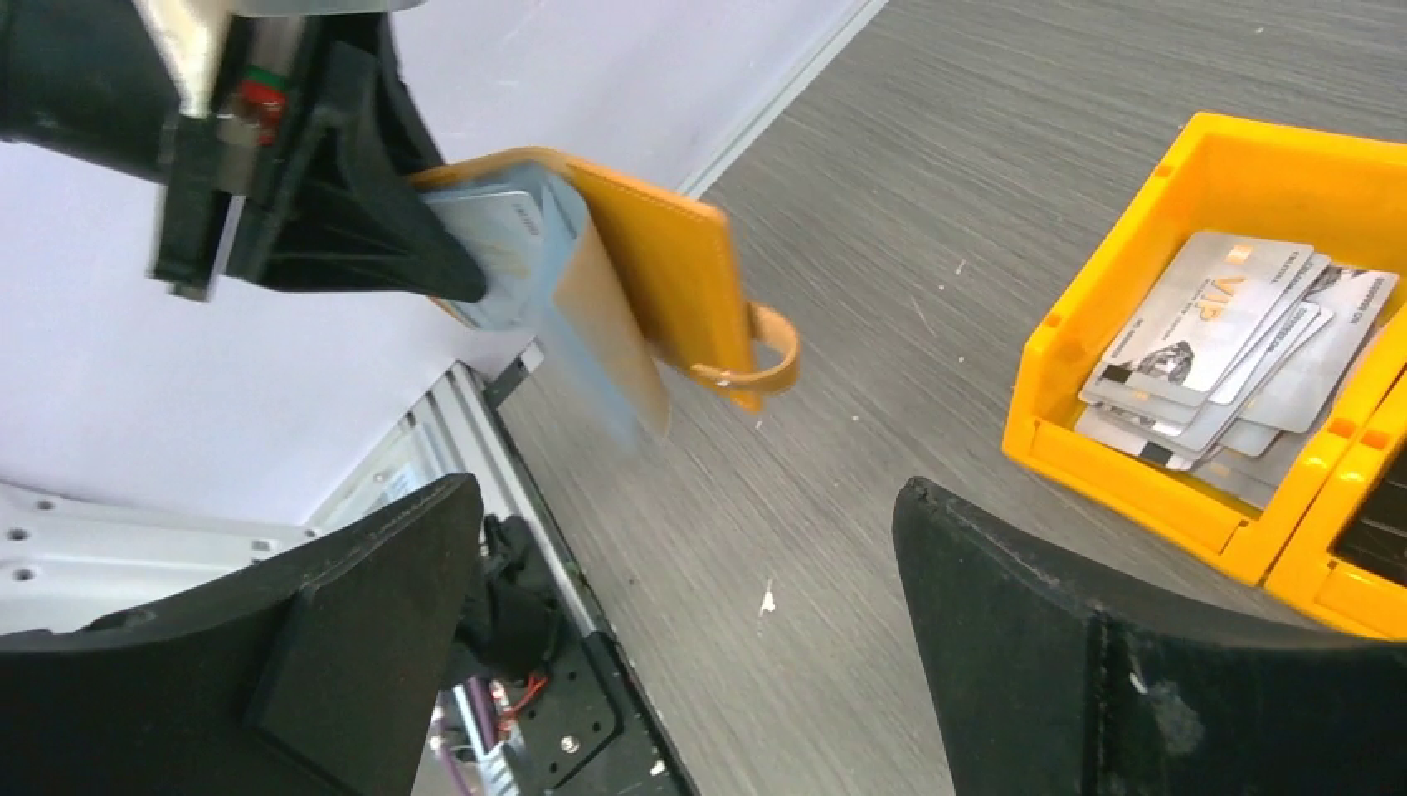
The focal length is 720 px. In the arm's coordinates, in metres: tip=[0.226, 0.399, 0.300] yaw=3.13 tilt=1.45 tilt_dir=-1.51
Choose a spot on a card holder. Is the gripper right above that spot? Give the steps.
Card holder: at (666, 239)
Where the gripper would land: (978, 699)
Offset right in the picture ~ -0.013 m
Offset up in the picture ~ 0.092 m
Picture right, in the arm's axes = (cos(yaw), sin(yaw)) = (cos(3.13), sin(3.13)) = (-1.000, 0.012)
Picture up, in the arm's axes = (-sin(yaw), cos(yaw)) = (-0.012, -1.000)
Move = offset right * picture right + offset up * picture up = -0.013 * (-1.000, 0.012) + 0.092 * (-0.012, -1.000) = (0.012, -0.092) m
Goal = tip + move = (0.226, 0.399) + (0.012, -0.092) = (0.238, 0.307) m
Length of the move = sqrt(0.012**2 + (-0.092)**2) = 0.093 m
Lined up (within 0.02 m)? 0.093 >= 0.02, so no
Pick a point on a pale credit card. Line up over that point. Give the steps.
Pale credit card: at (1188, 330)
Where the gripper would land: (978, 699)
Offset right in the picture ~ 0.139 m
Offset up in the picture ~ 0.149 m
Picture right, in the arm's axes = (cos(yaw), sin(yaw)) = (cos(3.13), sin(3.13)) = (-1.000, 0.012)
Picture up, in the arm's axes = (-sin(yaw), cos(yaw)) = (-0.012, -1.000)
Move = offset right * picture right + offset up * picture up = 0.139 * (-1.000, 0.012) + 0.149 * (-0.012, -1.000) = (-0.141, -0.147) m
Goal = tip + move = (0.226, 0.399) + (-0.141, -0.147) = (0.085, 0.252) m
Length of the move = sqrt((-0.141)**2 + (-0.147)**2) = 0.204 m
Lined up already (within 0.02 m)? 0.204 >= 0.02, so no
